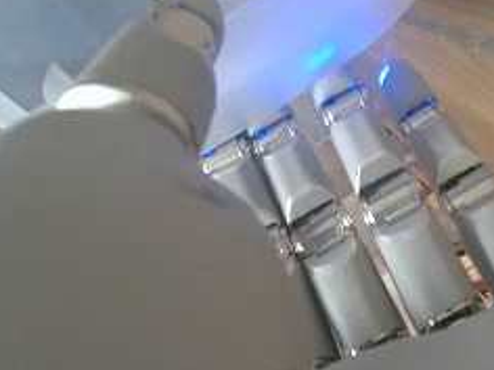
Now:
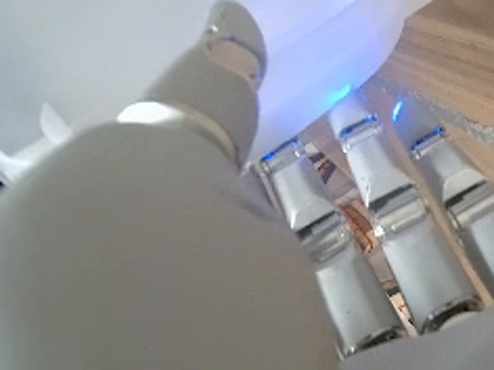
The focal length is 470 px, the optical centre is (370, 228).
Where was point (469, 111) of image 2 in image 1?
out of view
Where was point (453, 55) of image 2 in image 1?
out of view
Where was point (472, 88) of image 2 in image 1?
out of view
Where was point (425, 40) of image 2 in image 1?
out of view
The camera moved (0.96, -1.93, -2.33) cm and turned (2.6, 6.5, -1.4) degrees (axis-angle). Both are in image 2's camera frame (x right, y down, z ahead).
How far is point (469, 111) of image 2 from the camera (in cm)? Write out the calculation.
In image 1: out of view, so can't triangulate
Depth by eye ≈ 39.8 cm
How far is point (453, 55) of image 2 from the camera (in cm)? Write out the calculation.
In image 1: out of view, so can't triangulate
Depth by eye ≈ 37.7 cm
